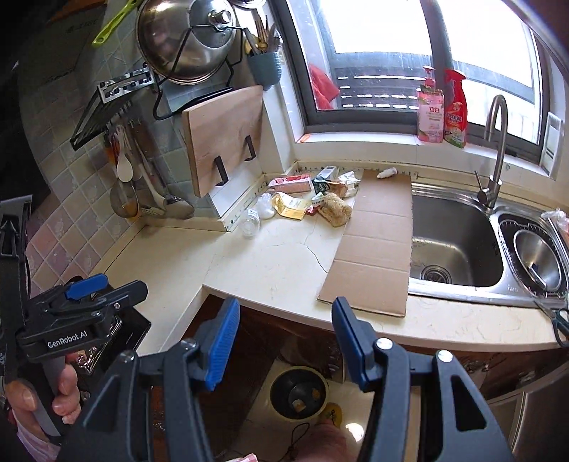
Is the spot at x=256, y=400 nearer than 57 inches to the camera or not?
yes
Say how far the cutting board at x=224, y=139 is from the spot at x=172, y=245.
around 15 inches
